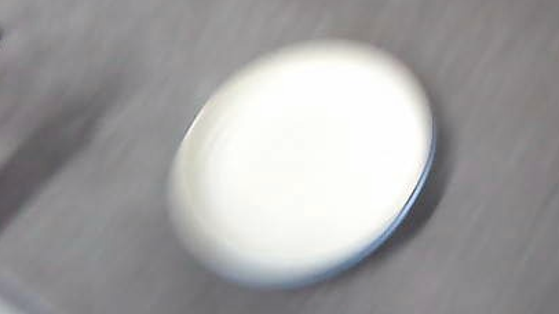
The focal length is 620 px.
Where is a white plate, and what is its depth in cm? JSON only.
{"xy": [300, 160], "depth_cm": 51.4}
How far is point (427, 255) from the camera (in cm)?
44.9
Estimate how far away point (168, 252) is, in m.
0.506
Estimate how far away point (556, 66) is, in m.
0.520
